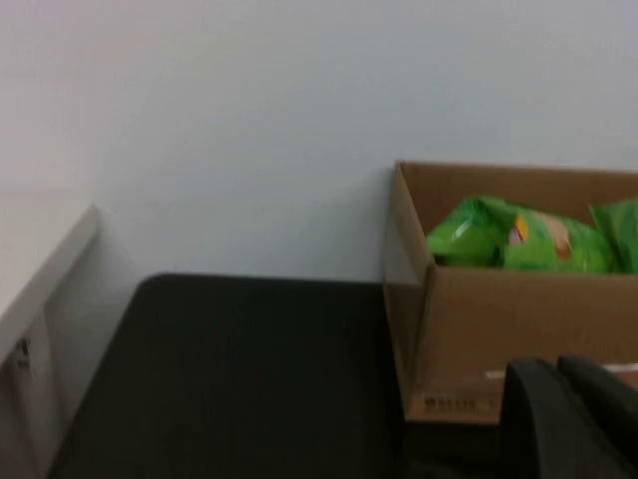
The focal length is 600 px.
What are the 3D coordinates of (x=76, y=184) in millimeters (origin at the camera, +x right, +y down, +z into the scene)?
(-256, -68, 650)

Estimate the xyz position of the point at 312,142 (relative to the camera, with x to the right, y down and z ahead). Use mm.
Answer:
(-3, -109, 621)

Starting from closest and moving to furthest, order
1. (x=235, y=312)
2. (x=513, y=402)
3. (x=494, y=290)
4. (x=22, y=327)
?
1. (x=513, y=402)
2. (x=494, y=290)
3. (x=22, y=327)
4. (x=235, y=312)

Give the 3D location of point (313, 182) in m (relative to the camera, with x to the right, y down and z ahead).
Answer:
(-0.002, -0.070, 0.643)

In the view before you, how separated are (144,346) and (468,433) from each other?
0.985 ft

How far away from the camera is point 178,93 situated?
0.600m

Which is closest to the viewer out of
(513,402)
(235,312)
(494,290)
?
(513,402)

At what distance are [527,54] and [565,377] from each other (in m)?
0.537

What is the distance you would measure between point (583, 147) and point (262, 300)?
0.366 m

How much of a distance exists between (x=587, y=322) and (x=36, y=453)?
1.967ft

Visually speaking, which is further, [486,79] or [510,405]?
[486,79]

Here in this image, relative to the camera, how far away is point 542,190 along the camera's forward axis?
0.613 metres

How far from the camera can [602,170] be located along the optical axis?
62.2 cm

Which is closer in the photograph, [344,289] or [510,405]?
[510,405]

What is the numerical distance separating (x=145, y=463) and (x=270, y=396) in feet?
0.382

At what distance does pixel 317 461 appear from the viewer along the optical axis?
1.499 feet

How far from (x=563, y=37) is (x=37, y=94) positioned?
1.674 feet

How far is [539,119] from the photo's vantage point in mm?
601

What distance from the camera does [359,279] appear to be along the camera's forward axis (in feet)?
2.300

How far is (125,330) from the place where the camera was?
589 millimetres

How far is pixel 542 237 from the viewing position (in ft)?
1.556

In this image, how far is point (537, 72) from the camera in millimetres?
579

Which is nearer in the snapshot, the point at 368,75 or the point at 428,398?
the point at 428,398
